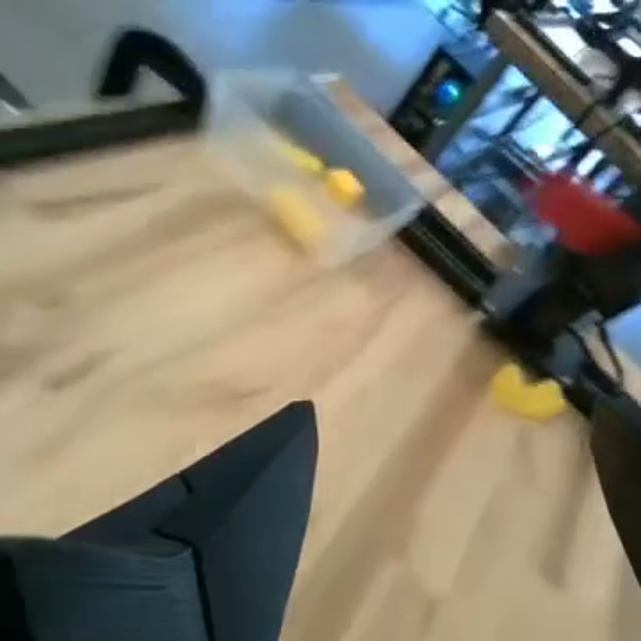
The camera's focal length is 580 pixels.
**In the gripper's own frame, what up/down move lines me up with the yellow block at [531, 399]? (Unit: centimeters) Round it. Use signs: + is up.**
-19

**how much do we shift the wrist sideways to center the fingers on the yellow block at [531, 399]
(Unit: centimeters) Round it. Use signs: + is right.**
11

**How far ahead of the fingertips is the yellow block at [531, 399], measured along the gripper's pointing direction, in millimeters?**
390

